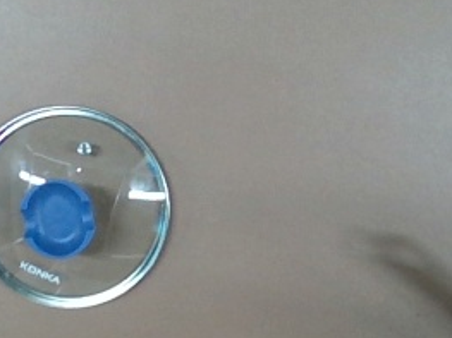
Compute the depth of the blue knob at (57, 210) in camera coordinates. About 51.6 cm from the camera.
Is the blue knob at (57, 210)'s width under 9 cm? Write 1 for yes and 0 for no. 1
